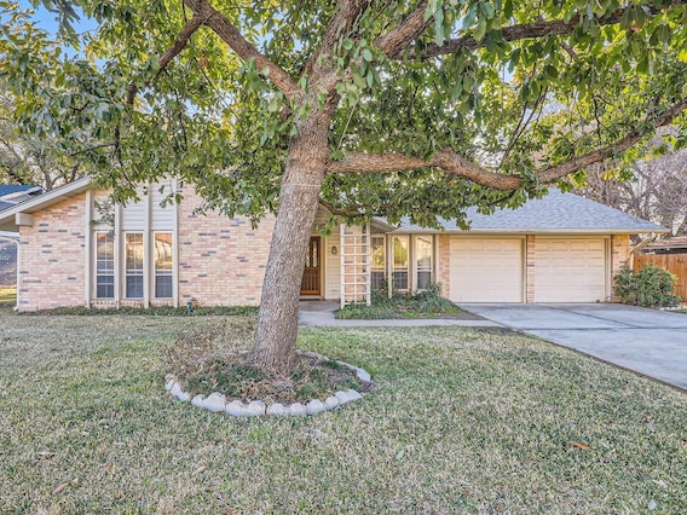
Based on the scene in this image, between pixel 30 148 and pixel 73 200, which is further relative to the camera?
pixel 30 148

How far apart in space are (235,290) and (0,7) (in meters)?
7.75

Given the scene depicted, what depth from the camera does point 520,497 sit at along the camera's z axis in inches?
93.3

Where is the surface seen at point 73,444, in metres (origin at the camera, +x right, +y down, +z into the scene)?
(-1.98, 1.37, 2.81)

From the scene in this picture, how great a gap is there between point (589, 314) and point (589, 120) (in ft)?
19.5

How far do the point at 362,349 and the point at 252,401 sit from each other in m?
2.51

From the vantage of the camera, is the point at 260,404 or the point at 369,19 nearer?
the point at 369,19

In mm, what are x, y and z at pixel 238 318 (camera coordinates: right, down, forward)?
(-2352, 1368, 8723)

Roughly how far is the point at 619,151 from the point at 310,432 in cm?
421

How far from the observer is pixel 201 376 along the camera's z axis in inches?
153

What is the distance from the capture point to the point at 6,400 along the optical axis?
11.7ft

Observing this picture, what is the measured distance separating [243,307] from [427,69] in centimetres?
797

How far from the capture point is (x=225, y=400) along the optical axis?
3.52 m

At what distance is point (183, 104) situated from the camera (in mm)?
4740

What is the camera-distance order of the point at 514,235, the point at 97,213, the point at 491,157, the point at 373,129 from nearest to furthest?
the point at 373,129, the point at 491,157, the point at 97,213, the point at 514,235

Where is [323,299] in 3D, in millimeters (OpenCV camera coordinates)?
(-645, 1316, 12382)

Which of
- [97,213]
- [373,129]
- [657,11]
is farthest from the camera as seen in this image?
[97,213]

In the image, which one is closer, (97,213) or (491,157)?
(491,157)

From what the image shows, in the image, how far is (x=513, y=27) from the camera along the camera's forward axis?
3.24 metres

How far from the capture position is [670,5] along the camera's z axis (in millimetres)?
2677

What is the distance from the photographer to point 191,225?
10318mm

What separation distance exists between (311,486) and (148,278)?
30.5 feet

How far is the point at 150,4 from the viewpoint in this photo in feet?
13.8
